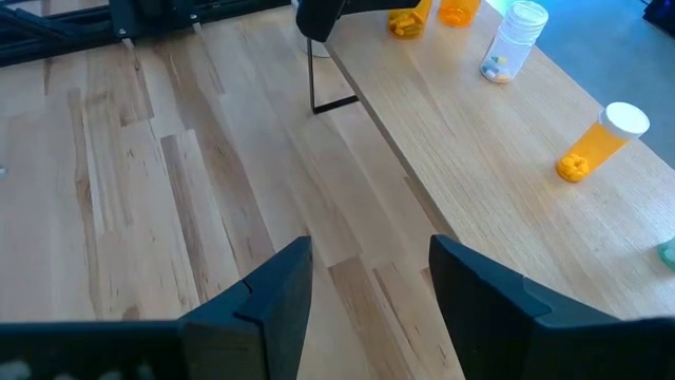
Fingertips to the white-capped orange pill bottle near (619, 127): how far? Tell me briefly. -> I'd put it at 20.1 cm.
